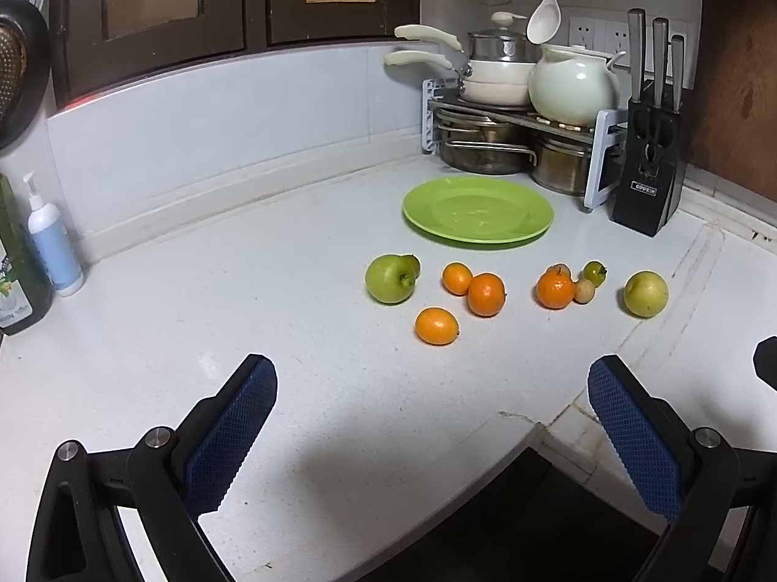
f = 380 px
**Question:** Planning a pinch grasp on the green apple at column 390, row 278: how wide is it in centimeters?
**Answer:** 5.1 centimeters

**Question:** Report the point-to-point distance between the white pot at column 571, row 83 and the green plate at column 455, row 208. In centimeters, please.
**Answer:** 27.0 centimeters

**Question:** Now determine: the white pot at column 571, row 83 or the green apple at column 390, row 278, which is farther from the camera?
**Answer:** the white pot

